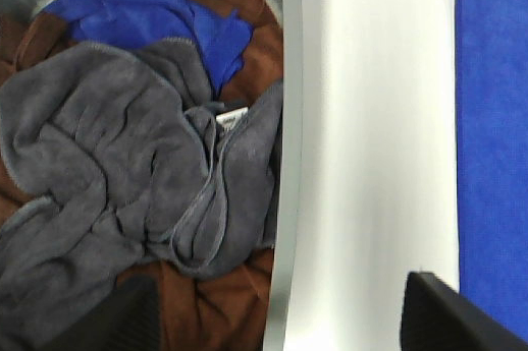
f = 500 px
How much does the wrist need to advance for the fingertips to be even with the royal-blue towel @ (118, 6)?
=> I'd say 0.344 m.
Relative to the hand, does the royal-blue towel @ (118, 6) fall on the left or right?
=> Left, I think.
